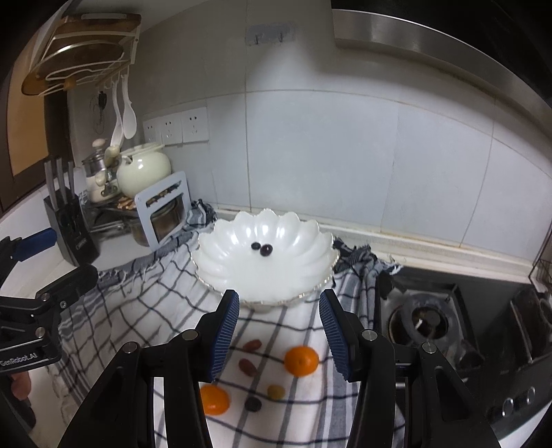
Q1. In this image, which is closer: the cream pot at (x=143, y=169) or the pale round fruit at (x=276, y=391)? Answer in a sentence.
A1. It looks like the pale round fruit is nearer.

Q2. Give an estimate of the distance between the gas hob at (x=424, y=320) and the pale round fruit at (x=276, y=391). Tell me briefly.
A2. About 10.0 in.

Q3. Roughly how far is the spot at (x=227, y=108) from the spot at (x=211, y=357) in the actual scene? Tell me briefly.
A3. Roughly 20.1 in in a straight line.

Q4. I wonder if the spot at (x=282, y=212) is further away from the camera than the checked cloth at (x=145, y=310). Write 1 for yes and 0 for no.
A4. 1

